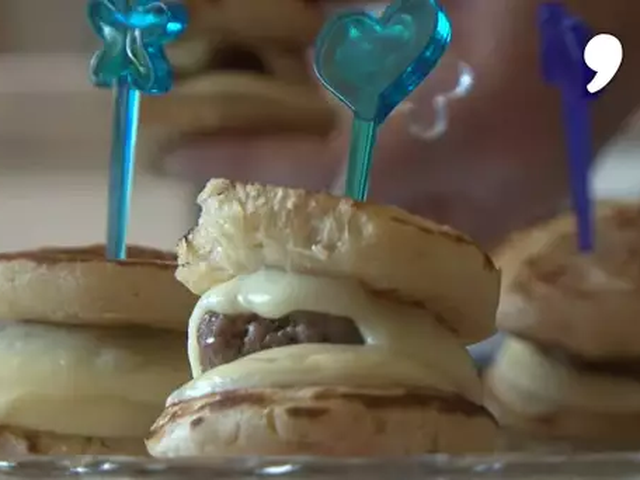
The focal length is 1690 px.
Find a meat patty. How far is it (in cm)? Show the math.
Pixel: (268, 334)
Endpoints: (198, 340), (357, 327)
Size in pixels = √((357 − 198)² + (340 − 327)²) = 160 px
Actual size ≈ 2.5 cm
Distance from the camera = focal length × actual size / size in pixels = 1690 × 2.5 / 160 = 26.4 cm
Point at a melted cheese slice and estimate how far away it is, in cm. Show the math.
Pixel: (333, 365)
Endpoints: (190, 323), (470, 360)
Size in pixels = √((470 − 190)² + (360 − 323)²) = 282 px
Actual size ≈ 4.4 cm
Distance from the camera = focal length × actual size / size in pixels = 1690 × 4.4 / 282 = 26.4 cm
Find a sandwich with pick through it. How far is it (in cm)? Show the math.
Pixel: (327, 331)
Endpoints: (190, 320), (490, 334)
Size in pixels = √((490 − 190)² + (334 − 320)²) = 300 px
Actual size ≈ 4.6 cm
Distance from the camera = focal length × actual size / size in pixels = 1690 × 4.6 / 300 = 25.9 cm
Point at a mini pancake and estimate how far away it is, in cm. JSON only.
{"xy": [82, 288], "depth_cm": 30.3}
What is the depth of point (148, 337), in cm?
31.6
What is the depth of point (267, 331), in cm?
26.6
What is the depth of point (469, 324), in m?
0.272
